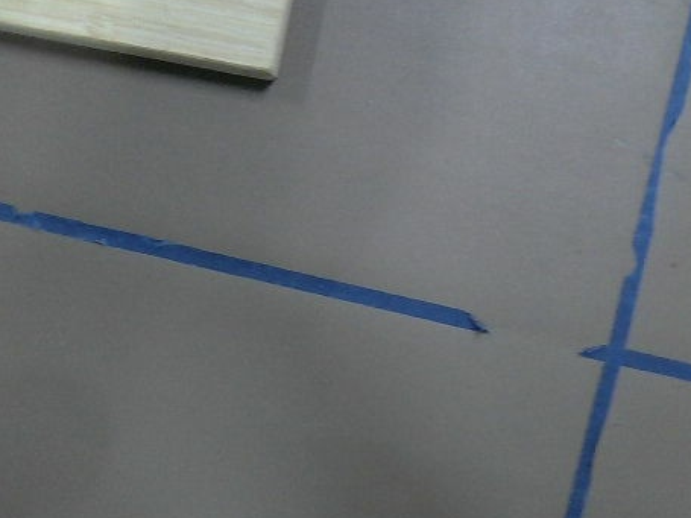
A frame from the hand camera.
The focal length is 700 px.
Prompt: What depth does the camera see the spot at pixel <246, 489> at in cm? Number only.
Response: 39.6

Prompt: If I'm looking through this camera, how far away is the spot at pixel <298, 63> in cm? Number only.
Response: 39.6

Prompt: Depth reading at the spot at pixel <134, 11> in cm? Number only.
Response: 38.6

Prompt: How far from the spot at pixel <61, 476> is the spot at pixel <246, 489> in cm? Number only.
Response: 10.3

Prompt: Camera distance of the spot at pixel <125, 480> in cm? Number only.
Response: 39.8

